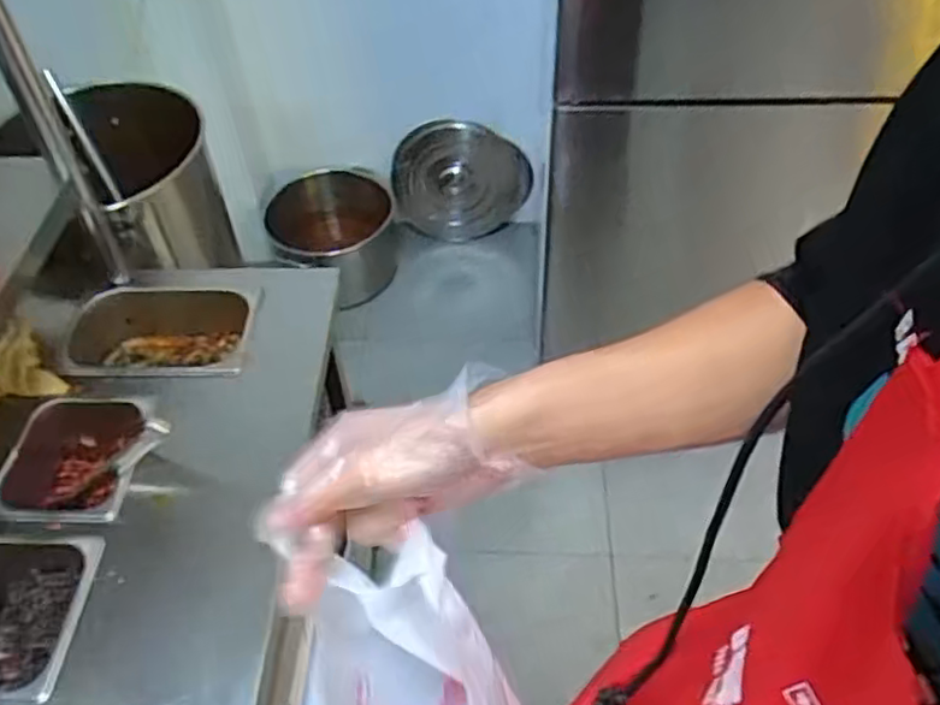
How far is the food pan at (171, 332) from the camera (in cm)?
105.3
